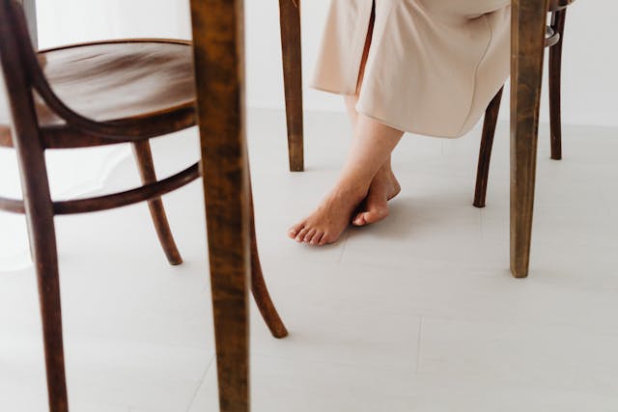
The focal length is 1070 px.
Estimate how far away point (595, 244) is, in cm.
211.7
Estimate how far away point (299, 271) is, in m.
2.024
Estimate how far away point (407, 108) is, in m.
2.052
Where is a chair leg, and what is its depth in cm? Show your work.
Pixel: (555, 86)
Opposite edges: (555, 159), (559, 11)
Size in the image = √((559 - 555)² + (159 - 11)²) = 148 px
Real size ≈ 34.0 cm
Depth = focal length · real size / size in the image = 1070 · 34.0 / 148 = 245.8 cm
